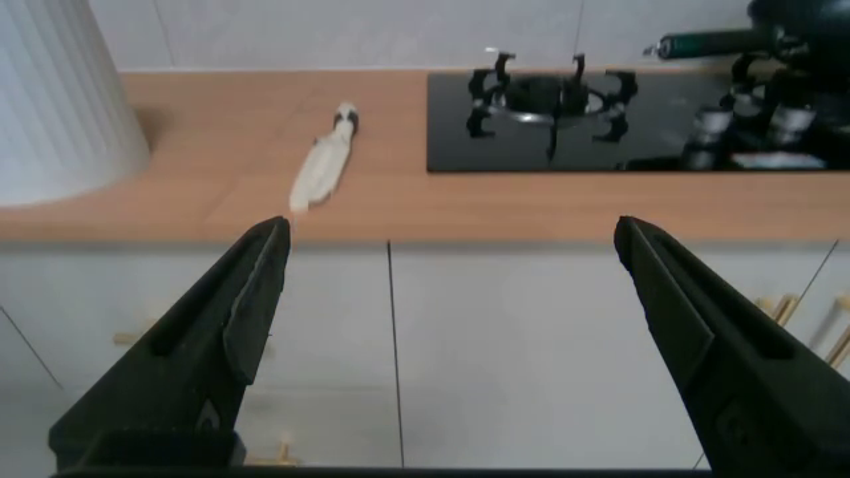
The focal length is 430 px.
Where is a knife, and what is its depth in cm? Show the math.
Pixel: (323, 162)
Edges: (308, 152), (343, 169)
Size in pixels = sqrt((343 - 308)^2 + (169 - 152)^2) = 39 px
Physical size: about 4.1 cm
Depth = focal length * physical size / size in pixels = 430 * 4.1 / 39 = 45.2 cm
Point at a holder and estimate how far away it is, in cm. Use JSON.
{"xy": [60, 98], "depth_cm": 38.0}
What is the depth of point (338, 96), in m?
0.62
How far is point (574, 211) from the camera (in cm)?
39.1
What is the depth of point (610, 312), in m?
0.49
